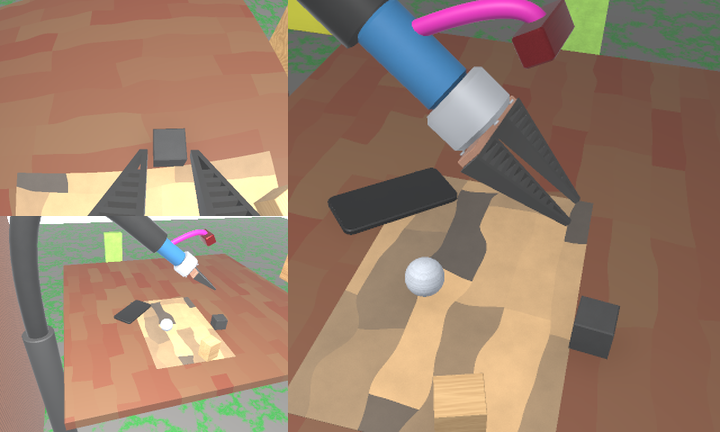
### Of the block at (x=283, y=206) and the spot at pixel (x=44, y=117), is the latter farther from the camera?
yes

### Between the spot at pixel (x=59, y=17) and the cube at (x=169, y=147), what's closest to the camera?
cube at (x=169, y=147)

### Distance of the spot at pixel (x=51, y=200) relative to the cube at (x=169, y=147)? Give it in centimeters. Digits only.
16.7

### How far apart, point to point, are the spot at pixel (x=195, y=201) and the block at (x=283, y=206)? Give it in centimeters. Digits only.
10.4

